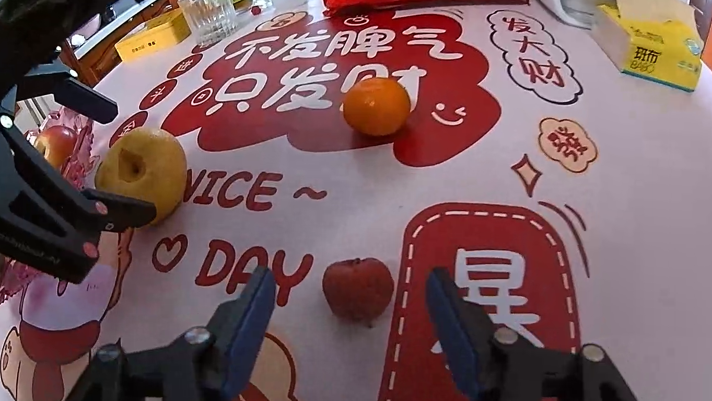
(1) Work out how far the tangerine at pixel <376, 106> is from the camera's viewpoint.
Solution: 199 millimeters
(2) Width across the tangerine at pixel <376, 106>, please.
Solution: 45 millimeters
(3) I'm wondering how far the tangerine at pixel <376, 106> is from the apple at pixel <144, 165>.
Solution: 156 millimeters
